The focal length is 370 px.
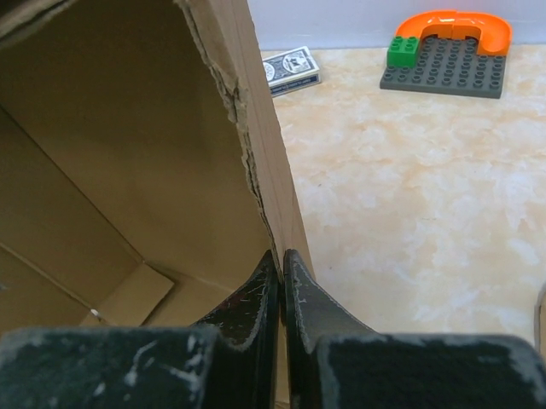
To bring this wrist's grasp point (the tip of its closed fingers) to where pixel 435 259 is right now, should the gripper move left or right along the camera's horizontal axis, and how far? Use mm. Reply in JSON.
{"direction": "right", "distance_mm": 123}

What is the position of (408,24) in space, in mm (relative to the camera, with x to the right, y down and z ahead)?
(167, -222, 444)

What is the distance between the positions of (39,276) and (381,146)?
31.0 cm

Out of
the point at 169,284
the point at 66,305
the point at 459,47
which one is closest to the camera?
the point at 66,305

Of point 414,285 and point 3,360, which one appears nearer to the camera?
point 3,360

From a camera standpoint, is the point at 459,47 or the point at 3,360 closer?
the point at 3,360

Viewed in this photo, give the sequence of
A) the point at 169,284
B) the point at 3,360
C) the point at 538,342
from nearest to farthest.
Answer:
1. the point at 3,360
2. the point at 538,342
3. the point at 169,284

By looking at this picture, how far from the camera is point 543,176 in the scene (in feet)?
0.999

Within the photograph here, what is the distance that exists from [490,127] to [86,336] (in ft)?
1.328

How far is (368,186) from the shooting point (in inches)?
13.48

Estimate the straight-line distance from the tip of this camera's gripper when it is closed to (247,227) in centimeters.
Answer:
7.3

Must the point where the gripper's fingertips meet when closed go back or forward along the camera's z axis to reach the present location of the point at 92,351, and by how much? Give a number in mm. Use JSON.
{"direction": "back", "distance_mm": 116}

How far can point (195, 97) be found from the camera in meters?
0.163

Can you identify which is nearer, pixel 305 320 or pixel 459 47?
pixel 305 320

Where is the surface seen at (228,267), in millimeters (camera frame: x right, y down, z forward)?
(-32, 46, 272)

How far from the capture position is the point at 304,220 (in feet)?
1.096

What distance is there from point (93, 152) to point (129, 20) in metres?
0.102

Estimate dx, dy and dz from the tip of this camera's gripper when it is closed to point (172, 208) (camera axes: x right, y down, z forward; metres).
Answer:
(-0.069, -0.019, 0.092)

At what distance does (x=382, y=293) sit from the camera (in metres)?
0.275

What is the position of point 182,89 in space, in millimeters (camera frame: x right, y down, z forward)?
(-39, -50, 163)

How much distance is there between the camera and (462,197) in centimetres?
31.1

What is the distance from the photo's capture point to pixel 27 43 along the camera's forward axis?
0.178m

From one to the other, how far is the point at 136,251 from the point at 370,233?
0.196 metres

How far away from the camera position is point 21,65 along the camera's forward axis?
19.0 cm

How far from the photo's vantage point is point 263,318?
83mm

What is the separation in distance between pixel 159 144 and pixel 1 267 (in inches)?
5.27

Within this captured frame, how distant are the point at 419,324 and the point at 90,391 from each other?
26.3 cm
